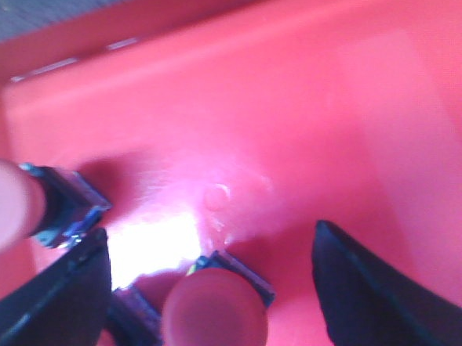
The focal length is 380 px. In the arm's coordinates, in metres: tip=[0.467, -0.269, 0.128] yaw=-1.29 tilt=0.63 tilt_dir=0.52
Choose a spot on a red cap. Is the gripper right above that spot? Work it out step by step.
Red cap: at (2, 200)
Spot straight below the gripper: (245, 251)
Offset right in the image ≈ -0.088 m
Offset up in the image ≈ 0.023 m
Image right, in the arm's axes = (cos(yaw), sin(yaw)) = (cos(-1.29), sin(-1.29)) = (0.277, -0.961)
Image up, in the arm's axes = (-sin(yaw), cos(yaw)) = (0.961, 0.277)
Move = offset right * image right + offset up * image up = -0.088 * (0.277, -0.961) + 0.023 * (0.961, 0.277) = (-0.002, 0.091) m
Goal = tip + move = (0.467, -0.269) + (-0.002, 0.091) = (0.465, -0.178) m
Distance to move = sqrt((-0.002)^2 + 0.091^2) = 0.091 m
Lined up (within 0.02 m)? 0.091 >= 0.02, so no
